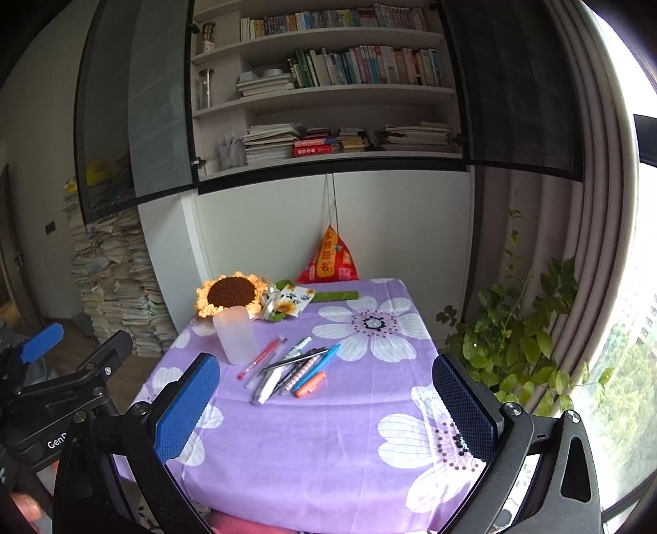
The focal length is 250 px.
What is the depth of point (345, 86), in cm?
69.0
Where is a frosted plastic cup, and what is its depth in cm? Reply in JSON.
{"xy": [235, 334], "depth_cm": 42.6}
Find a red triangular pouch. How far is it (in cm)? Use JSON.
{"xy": [329, 258], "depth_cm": 79.3}
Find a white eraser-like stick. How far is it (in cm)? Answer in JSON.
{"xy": [267, 386], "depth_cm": 38.2}
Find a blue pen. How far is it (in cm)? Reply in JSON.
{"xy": [318, 365], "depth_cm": 43.7}
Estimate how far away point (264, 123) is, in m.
0.983
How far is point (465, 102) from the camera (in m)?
0.659
